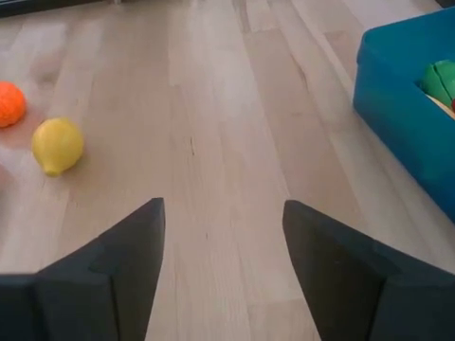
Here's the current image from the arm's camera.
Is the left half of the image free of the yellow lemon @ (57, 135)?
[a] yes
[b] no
b
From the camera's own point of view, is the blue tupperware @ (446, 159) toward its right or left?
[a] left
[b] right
b
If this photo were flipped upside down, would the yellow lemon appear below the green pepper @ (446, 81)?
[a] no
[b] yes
a
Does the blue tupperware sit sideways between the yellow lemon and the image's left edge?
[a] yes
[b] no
b
